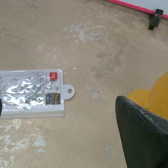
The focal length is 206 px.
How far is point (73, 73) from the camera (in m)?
0.366
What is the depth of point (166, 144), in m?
0.074
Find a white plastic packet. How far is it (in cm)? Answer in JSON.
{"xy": [13, 92], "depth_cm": 34.7}
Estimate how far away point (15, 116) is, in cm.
33.8
